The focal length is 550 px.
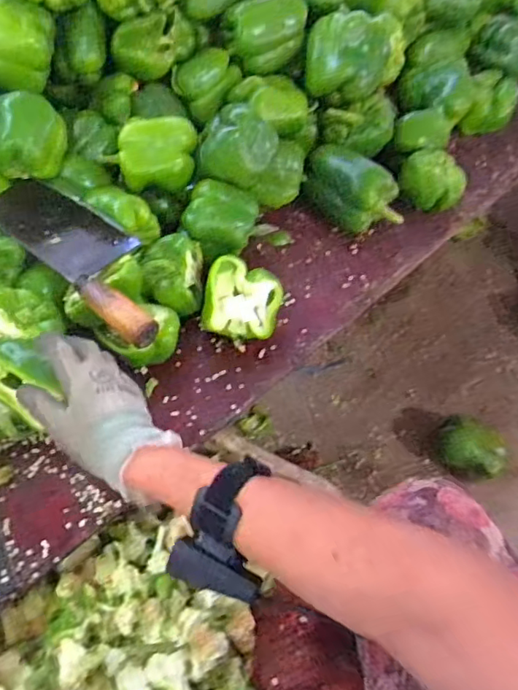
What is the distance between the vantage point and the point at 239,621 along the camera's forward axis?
55.4cm

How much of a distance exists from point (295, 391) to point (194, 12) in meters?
0.595

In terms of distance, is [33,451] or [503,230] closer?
[33,451]

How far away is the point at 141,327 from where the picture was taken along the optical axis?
0.502 meters

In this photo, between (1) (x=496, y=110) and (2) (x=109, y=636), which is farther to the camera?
(1) (x=496, y=110)

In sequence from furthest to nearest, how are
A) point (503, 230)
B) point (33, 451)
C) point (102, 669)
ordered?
point (503, 230)
point (33, 451)
point (102, 669)

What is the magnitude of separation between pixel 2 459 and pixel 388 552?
40.4cm

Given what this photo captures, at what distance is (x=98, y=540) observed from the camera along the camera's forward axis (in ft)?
1.861

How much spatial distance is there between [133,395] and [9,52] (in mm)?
440

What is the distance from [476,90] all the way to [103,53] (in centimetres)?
56.2

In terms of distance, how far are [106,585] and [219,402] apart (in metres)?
0.219

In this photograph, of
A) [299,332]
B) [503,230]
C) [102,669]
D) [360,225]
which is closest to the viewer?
[102,669]

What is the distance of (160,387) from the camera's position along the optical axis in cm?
61.5

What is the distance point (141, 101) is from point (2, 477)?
1.687 ft

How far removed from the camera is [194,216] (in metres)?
0.665

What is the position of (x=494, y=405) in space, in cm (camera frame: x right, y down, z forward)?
(39.6, 10.4, 102.2)

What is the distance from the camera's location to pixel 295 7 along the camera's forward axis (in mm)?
733

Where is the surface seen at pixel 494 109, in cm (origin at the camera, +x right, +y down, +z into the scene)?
(35.8, -36.7, 92.1)

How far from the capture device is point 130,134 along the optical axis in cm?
63.8

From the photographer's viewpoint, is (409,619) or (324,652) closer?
(409,619)

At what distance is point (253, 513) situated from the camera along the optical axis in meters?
0.384

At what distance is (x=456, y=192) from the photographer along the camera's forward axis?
0.790 m

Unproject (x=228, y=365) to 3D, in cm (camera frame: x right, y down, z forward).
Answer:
(-3.9, 2.4, 64.4)
